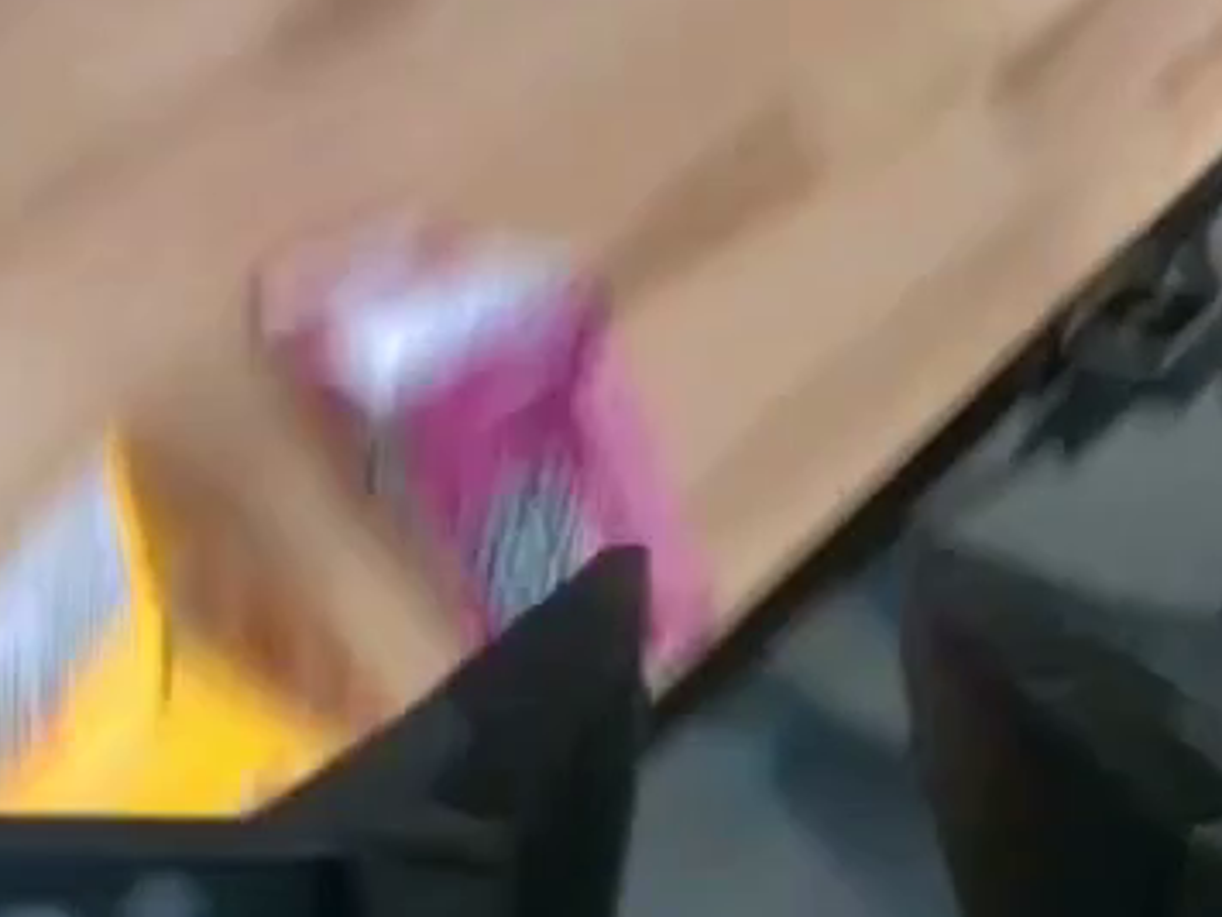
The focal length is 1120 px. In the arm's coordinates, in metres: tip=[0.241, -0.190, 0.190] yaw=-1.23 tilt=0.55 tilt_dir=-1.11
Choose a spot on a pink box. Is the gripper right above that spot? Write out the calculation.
Pink box: pixel (492, 451)
Where the gripper would land: (485, 408)
Gap right in the picture ≈ 0.001 m
Gap up in the picture ≈ -0.007 m
Picture right, in the arm's axes = (cos(yaw), sin(yaw)) = (cos(-1.23), sin(-1.23)) = (0.334, -0.942)
Picture up, in the arm's axes = (-sin(yaw), cos(yaw)) = (0.942, 0.334)
Move = gap right · picture right + gap up · picture up = 0.001 · (0.334, -0.942) + (-0.007) · (0.942, 0.334) = (-0.006, -0.003) m
New position = tip + move = (0.241, -0.190) + (-0.006, -0.003) = (0.235, -0.193) m
Length of the move = √((-0.006)² + (-0.003)²) = 0.007 m
Lined up (within 0.02 m)? 0.007 < 0.02, so yes
